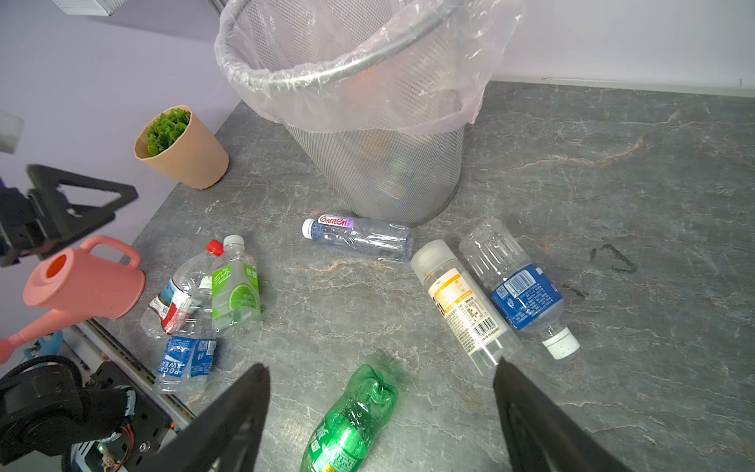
Prompt: Which side of the green bottle located at (x=351, y=421), right or left as the camera sees it, would you poke so that it slides farther from the ribbed blue-label bottle located at (x=519, y=294)?
A) right
B) left
Response: A

Prompt: Someone meant to say 'the left one' of the ribbed blue-label bottle located at (x=519, y=294) and the green bottle located at (x=351, y=421), as the camera sees them, but said 'the right one' by mistake. Which did they intend, the green bottle located at (x=351, y=421) or the ribbed blue-label bottle located at (x=519, y=294)?
A) the ribbed blue-label bottle
B) the green bottle
Response: B

